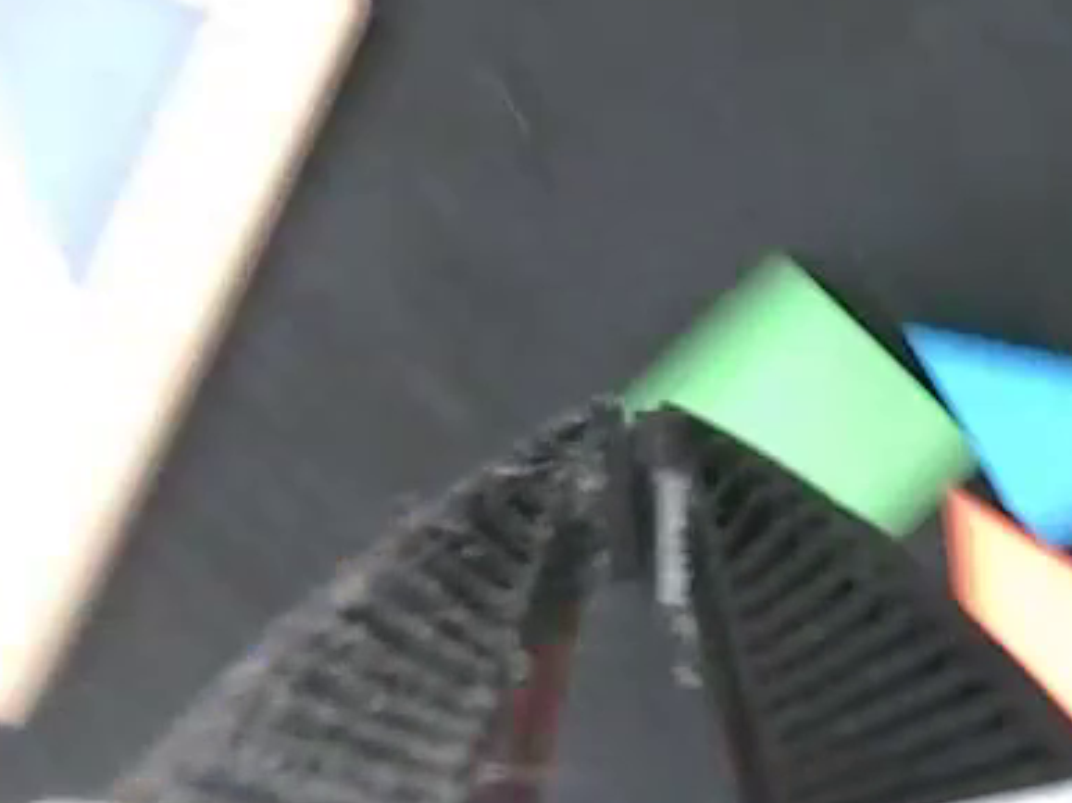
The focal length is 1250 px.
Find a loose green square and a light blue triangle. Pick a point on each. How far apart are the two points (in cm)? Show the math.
Loose green square: pixel (806, 387), depth ≈ 17.6 cm
Light blue triangle: pixel (1070, 429), depth ≈ 18.3 cm
Gap across the image ≈ 3.9 cm
Depth gap = 18.3 - 17.6 = 0.7 cm
Distance = sqrt(gap across the image^2 + depth gap^2) = sqrt(3.9^2 + 0.7^2) = 4.0 cm
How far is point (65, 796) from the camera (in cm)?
19.2
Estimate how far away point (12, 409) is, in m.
0.174
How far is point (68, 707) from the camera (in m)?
0.189
